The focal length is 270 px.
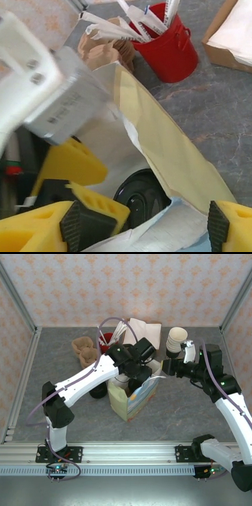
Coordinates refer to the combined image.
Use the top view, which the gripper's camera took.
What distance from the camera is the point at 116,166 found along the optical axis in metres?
0.28

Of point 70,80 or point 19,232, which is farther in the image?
point 70,80

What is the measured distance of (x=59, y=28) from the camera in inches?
34.70

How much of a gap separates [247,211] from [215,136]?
1.136ft

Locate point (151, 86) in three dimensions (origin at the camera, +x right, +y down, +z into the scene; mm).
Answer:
(52, -81, 535)

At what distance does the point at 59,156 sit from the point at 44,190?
0.06m

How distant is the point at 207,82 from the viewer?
46.5 centimetres

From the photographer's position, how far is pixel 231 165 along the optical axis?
0.38 metres

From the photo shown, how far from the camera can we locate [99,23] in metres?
0.40

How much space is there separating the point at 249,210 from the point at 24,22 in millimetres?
860

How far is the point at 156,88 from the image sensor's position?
52.4cm

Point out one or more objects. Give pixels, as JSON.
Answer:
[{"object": "lid", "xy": [144, 200]}]

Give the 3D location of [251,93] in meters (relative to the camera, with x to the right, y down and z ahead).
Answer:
(0.201, -0.053, 0.410)

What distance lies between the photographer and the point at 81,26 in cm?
81.6

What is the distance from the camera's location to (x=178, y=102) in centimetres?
48.0

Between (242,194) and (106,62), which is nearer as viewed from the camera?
(242,194)

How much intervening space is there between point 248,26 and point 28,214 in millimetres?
453

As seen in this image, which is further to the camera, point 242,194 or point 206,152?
point 206,152
